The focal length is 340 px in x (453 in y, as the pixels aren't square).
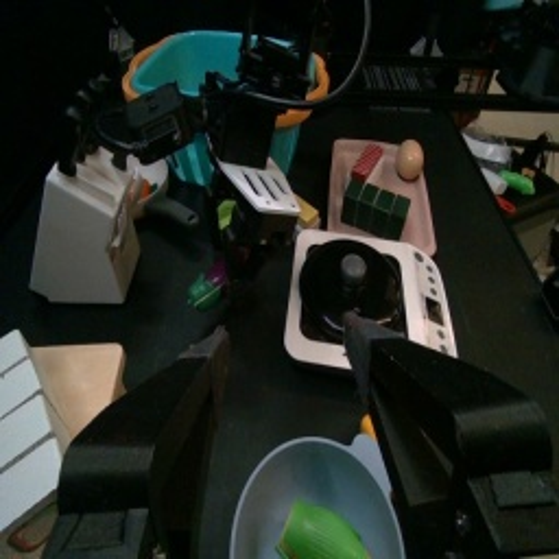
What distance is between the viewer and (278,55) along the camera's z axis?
272mm

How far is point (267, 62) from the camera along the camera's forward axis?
0.273 meters

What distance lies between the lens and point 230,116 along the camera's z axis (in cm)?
27.9

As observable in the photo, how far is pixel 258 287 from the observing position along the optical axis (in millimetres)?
440

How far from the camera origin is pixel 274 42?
0.900 ft

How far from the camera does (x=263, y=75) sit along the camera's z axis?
273mm

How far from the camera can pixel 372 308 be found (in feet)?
1.196
